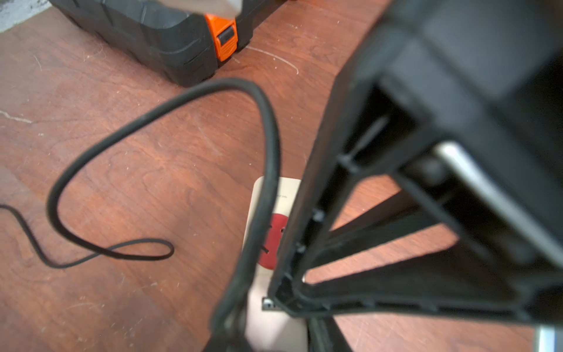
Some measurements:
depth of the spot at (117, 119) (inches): 8
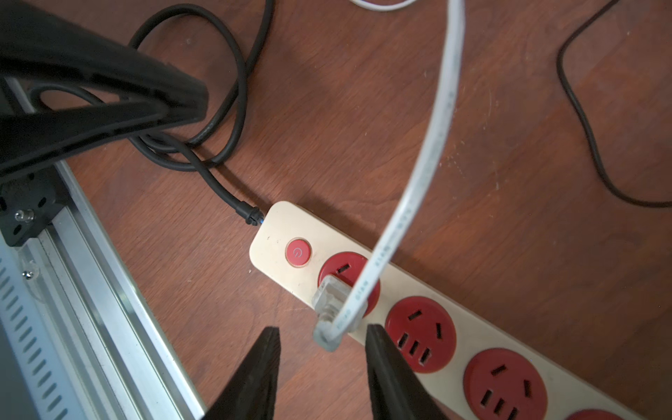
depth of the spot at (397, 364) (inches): 3
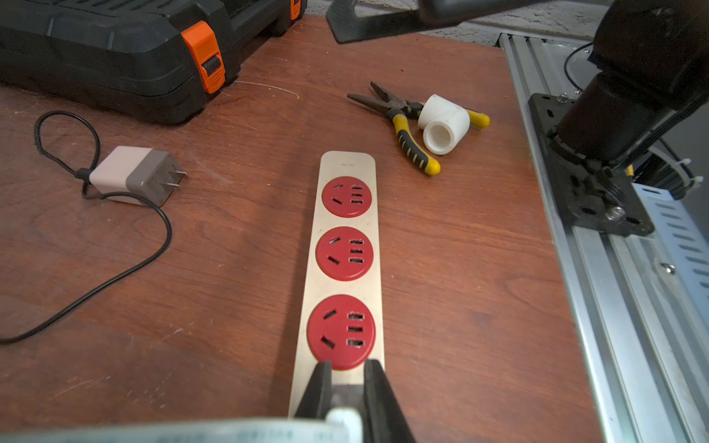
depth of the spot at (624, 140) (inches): 8
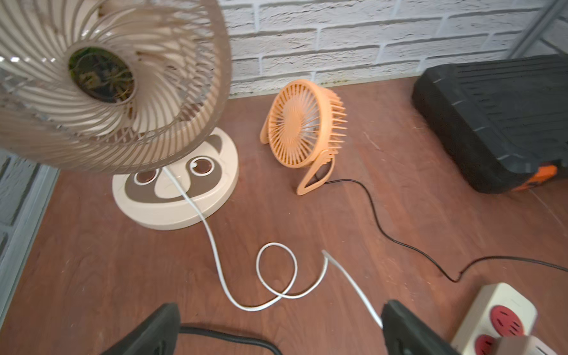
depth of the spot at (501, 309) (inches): 11
